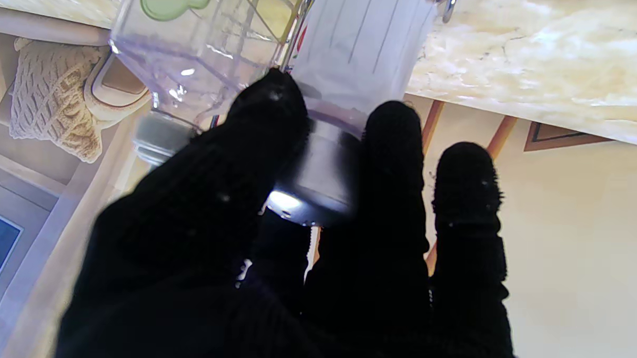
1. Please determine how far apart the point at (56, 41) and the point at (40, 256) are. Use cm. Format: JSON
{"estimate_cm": 32.7}
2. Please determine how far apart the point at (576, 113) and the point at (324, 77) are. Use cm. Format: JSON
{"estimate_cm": 23.3}
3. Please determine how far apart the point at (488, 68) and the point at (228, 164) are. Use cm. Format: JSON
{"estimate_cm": 21.7}
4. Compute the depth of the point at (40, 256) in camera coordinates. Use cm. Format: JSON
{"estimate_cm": 35.3}
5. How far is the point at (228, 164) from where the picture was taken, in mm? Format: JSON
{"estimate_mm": 66}
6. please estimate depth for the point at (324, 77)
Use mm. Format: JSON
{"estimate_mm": 105}
